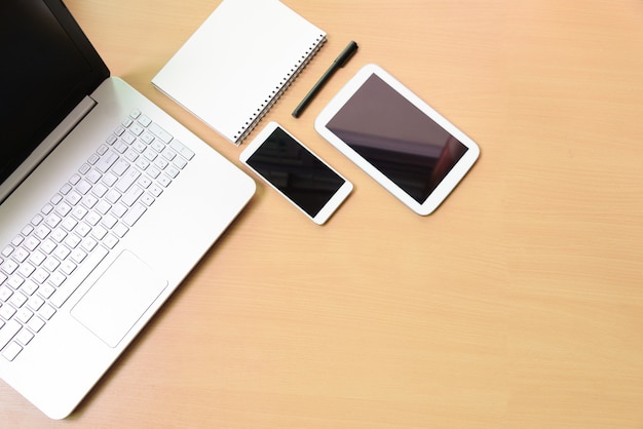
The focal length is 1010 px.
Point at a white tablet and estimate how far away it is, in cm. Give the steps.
Position in the image: (398, 139)
Endpoints: (338, 93), (455, 184)
Span in the image = sqrt((455 - 338)**2 + (184 - 93)**2) = 148 px
True span ~ 19.5 cm
Depth = focal length * true span / span in the image = 1010 * 19.5 / 148 = 133.1 cm
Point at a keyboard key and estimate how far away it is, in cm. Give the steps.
Position in the image: (78, 277)
Endpoints: (53, 305), (105, 248)
Span in the image = sqrt((105 - 53)**2 + (305 - 248)**2) = 77 px
True span ~ 9.8 cm
Depth = focal length * true span / span in the image = 1010 * 9.8 / 77 = 128.5 cm
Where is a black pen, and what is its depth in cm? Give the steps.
Position in the image: (327, 76)
Endpoints: (293, 115), (355, 43)
Span in the image = sqrt((355 - 293)**2 + (115 - 43)**2) = 95 px
True span ~ 12.9 cm
Depth = focal length * true span / span in the image = 1010 * 12.9 / 95 = 137.1 cm
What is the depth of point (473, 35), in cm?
137.8
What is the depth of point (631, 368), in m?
1.279
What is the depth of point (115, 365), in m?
1.295
